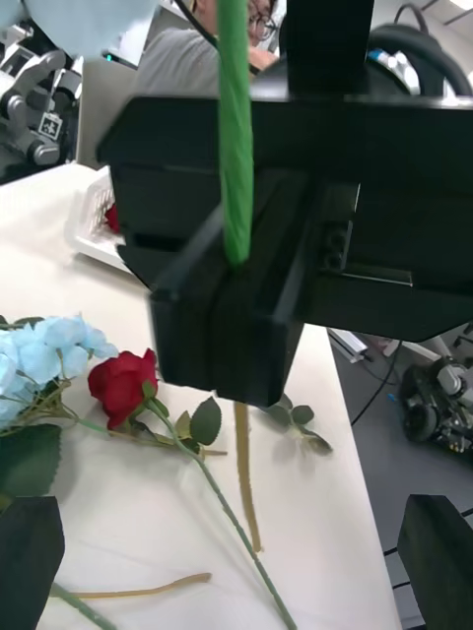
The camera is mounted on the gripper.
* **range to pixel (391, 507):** 1.615 m
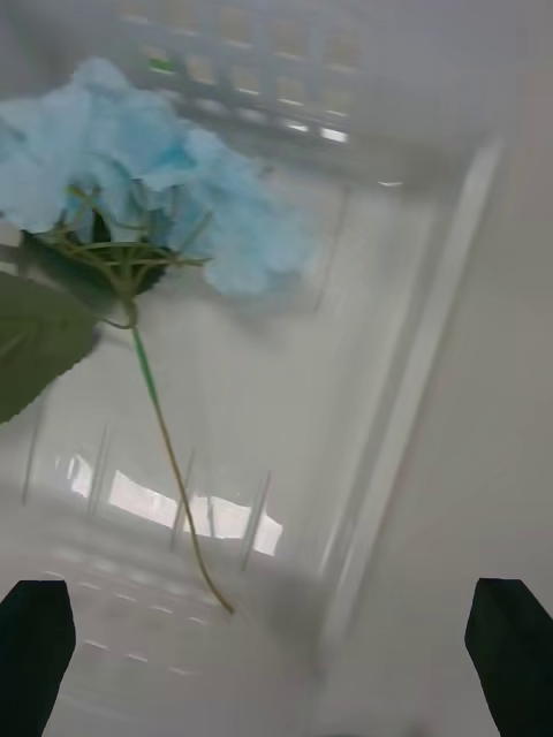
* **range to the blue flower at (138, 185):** 0.208 m
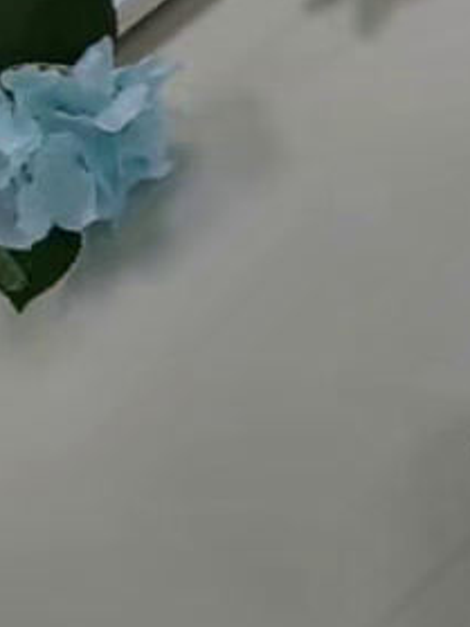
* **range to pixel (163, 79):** 0.547 m
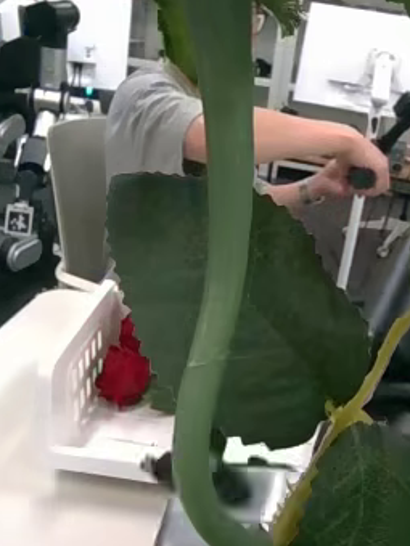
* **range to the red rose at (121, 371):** 0.768 m
